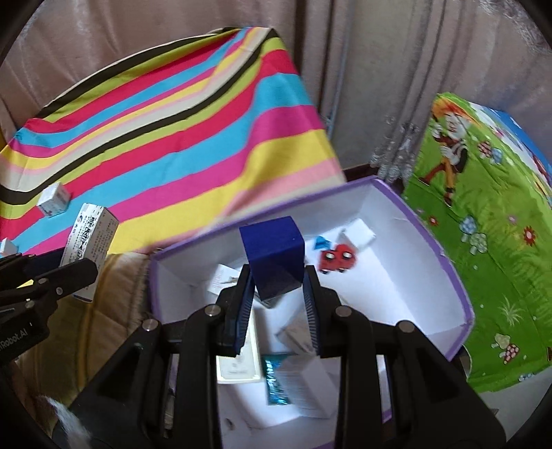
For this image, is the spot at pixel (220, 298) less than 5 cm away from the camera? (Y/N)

N

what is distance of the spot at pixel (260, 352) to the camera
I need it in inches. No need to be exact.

9 in

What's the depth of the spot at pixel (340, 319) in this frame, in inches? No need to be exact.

3 in

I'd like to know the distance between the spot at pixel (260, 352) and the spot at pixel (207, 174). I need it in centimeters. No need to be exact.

24 cm

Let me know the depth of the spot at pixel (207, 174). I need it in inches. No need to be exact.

10 in

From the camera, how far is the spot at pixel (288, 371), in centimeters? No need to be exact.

17 cm

